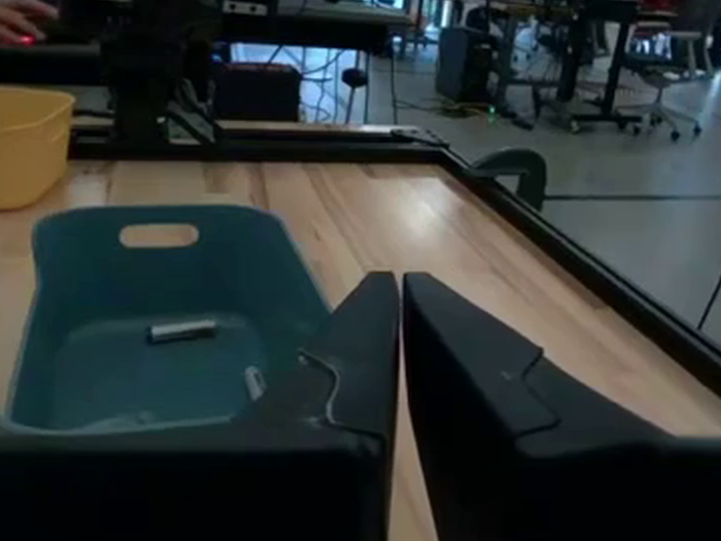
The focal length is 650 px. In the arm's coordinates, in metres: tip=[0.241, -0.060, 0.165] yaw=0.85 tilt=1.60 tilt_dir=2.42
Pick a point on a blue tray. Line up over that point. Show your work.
Blue tray: pixel (105, 383)
Where the gripper would land: below the picture
Gap right in the picture: about -0.123 m
Gap up in the picture: about 0.209 m
Picture right, in the arm's axes = (cos(yaw), sin(yaw)) = (cos(0.85), sin(0.85)) = (0.660, 0.751)
Picture up, in the arm's axes = (-sin(yaw), cos(yaw)) = (-0.751, 0.660)
Move = gap right * picture right + gap up * picture up = -0.123 * (0.660, 0.751) + 0.209 * (-0.751, 0.660) = (-0.238, 0.046) m
Target = tip + move = (0.241, -0.060) + (-0.238, 0.046) = (0.003, -0.014) m
Length of the move = sqrt((-0.238)^2 + 0.046^2) = 0.242 m
Lined up before moving (within 0.02 m)? 0.242 >= 0.02, so no
